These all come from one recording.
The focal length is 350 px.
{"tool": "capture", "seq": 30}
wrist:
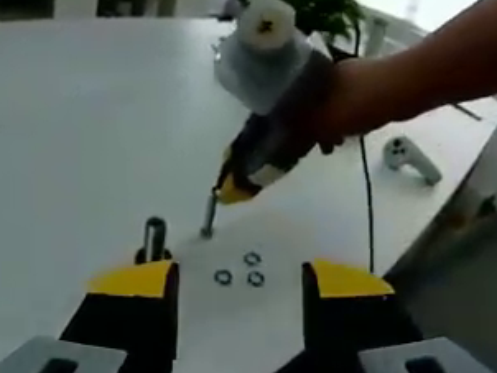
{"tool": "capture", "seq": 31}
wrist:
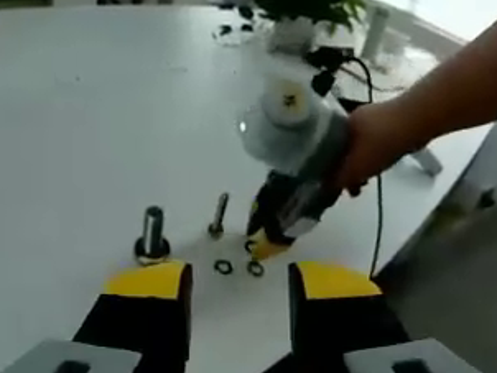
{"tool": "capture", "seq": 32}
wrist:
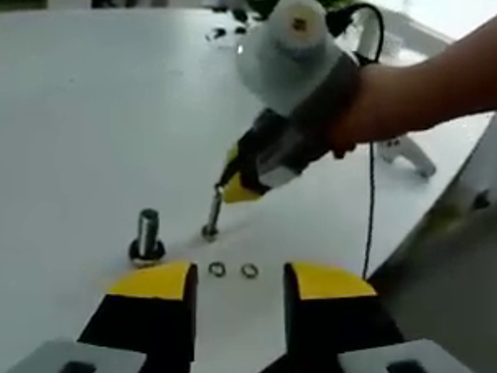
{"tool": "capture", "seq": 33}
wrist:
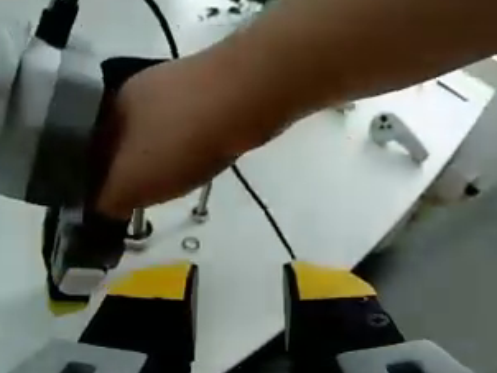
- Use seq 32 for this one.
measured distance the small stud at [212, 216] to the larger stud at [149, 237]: 4 inches
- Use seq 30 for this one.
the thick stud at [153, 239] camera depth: 12 inches
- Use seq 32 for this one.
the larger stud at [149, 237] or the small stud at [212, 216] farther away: the small stud
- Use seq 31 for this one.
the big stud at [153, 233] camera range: 12 inches
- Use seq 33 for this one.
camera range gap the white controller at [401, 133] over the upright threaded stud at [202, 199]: 9 inches
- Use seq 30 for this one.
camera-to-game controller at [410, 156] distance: 24 inches
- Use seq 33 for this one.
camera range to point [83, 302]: 8 inches
